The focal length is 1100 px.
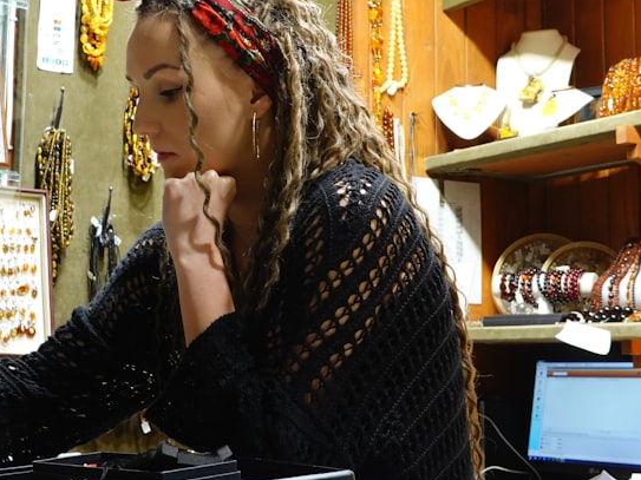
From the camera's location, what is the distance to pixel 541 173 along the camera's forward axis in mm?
3258

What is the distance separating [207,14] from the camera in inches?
49.7

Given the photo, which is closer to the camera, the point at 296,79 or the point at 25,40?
the point at 296,79

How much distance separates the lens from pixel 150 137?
130 cm

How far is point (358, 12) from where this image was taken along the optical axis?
3.19 meters

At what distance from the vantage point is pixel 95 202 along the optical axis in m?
2.70

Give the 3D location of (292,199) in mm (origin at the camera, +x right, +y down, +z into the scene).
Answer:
(-32, -45, 1219)

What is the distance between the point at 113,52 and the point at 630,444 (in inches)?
61.0

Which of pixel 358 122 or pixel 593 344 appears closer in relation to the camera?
pixel 358 122

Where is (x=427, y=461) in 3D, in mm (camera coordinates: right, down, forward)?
(108, 226, 1139)

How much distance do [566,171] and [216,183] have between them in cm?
212

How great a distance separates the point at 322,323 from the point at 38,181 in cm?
162

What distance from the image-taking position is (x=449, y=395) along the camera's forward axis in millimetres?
1188

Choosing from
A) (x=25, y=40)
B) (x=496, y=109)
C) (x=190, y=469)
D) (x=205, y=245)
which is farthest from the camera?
(x=496, y=109)

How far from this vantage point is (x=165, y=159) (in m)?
1.29

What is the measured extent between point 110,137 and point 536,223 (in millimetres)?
1327

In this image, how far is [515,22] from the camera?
3.41 meters

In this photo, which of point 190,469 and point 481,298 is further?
point 481,298

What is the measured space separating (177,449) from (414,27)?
8.79ft

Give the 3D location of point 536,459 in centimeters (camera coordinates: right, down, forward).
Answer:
(53, 54, 279)

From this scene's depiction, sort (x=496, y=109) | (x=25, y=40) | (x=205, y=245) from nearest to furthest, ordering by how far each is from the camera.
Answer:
(x=205, y=245) < (x=25, y=40) < (x=496, y=109)

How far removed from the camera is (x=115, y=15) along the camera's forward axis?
2780mm

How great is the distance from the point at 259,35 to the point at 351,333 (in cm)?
40
